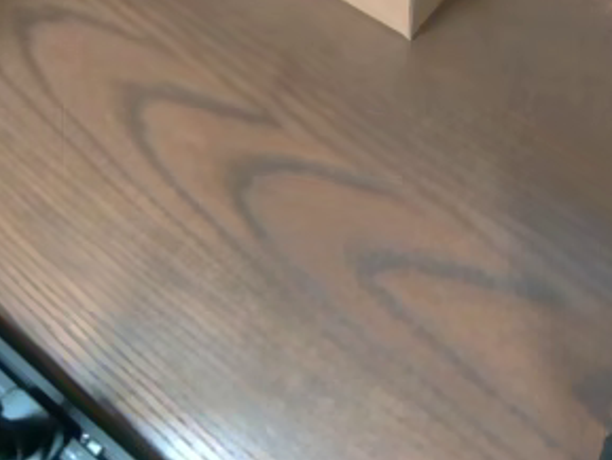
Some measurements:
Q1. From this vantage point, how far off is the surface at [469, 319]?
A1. 38.9 cm

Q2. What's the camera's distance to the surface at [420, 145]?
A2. 42.3 cm

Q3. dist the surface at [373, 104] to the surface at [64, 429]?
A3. 26.5 cm

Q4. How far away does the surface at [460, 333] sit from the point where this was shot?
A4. 38.7 cm

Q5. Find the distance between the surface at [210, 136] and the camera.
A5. 44.0 cm

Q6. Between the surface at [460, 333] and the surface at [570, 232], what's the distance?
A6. 8.6 cm

